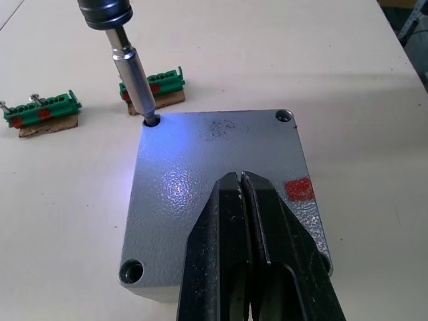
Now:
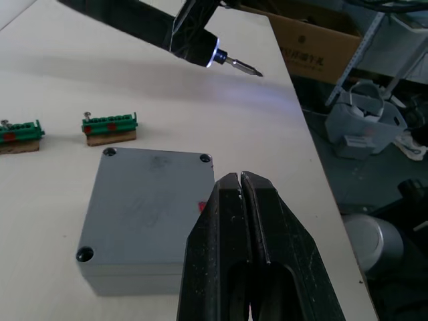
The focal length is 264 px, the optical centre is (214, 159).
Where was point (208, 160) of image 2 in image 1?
[288, 118]
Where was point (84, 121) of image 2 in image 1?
[122, 85]
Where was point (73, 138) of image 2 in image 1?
[113, 108]
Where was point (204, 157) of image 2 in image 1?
[281, 115]
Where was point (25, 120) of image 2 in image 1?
[59, 93]
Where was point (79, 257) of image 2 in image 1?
[124, 275]
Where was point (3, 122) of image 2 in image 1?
[33, 97]
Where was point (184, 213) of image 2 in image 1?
hidden
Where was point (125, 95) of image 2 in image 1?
[165, 49]
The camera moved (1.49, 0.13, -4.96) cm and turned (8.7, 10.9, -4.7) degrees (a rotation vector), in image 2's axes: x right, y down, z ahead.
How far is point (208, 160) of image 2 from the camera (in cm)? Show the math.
Match in image 1: (288, 118)
Lens distortion: small
Without the rotation = (288, 118) rotated by (-8.7, -10.9, 4.7) degrees = (237, 163)
Shift in x = 237 − 208 = 29 px
Pixels from centre = 237 − 214 = 23 px
Depth = (focal length × move right − pixels from centre × move ahead) ÷ shift = (264 × 1.49 − 23 × (-4.96)) ÷ 29 = (393.36 − (-114.08)) ÷ 29 = 507.44 ÷ 29 = 17.5 cm
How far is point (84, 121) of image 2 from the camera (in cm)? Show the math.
Match in image 1: (122, 85)
Lens distortion: small
Without the rotation = (122, 85) rotated by (-8.7, -10.9, 4.7) degrees = (71, 113)
Shift in x = 71 − 84 = -13 px
Pixels from centre = 71 − 214 = -143 px
Depth = (focal length × move right − pixels from centre × move ahead) ÷ shift = (264 × 1.49 − (-143) × (-4.96)) ÷ (-13) = (393.36 − 709.28) ÷ (-13) = -315.92 ÷ (-13) = 24.3 cm
